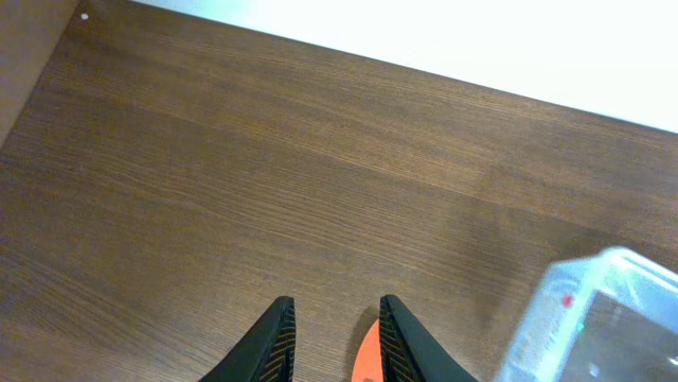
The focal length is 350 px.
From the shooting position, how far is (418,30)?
0.39 m

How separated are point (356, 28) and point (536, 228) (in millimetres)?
320

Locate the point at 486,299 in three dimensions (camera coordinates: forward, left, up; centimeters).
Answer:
(38.3, -16.4, -12.0)

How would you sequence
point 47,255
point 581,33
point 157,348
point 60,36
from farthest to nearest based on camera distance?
point 60,36
point 47,255
point 157,348
point 581,33

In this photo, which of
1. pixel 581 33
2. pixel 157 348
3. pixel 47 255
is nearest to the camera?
pixel 581 33

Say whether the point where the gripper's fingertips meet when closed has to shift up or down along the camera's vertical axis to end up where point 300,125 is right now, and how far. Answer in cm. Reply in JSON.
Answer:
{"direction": "up", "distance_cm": 11.7}

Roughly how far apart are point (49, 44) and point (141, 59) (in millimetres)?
125

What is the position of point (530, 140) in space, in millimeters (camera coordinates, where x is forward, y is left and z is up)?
(427, -237, 64)

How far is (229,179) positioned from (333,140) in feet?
0.44

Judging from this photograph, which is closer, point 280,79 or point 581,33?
point 581,33

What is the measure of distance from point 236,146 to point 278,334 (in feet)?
1.25

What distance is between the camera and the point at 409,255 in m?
0.40

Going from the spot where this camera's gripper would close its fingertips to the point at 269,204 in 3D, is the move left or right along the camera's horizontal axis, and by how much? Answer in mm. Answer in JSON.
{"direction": "left", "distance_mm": 83}

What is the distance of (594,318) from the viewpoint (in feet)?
1.24

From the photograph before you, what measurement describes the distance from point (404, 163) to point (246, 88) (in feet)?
0.74

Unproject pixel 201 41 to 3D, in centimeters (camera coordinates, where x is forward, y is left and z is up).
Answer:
(46.3, 18.8, 20.3)

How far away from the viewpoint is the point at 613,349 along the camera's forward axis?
37.0 cm

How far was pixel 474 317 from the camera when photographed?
1.242 ft

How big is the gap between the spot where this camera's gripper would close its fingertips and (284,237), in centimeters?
31.3

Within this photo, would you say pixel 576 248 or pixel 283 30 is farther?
pixel 283 30

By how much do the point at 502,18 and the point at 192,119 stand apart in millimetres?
373

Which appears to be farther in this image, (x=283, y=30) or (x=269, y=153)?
(x=283, y=30)

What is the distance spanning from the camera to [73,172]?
42.1 centimetres

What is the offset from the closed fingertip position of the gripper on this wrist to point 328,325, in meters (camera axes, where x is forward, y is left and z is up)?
(0.282, 0.012, -0.113)

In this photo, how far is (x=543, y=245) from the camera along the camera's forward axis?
396 mm

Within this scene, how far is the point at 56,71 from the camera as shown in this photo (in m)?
0.45

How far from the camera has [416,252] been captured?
0.40 metres
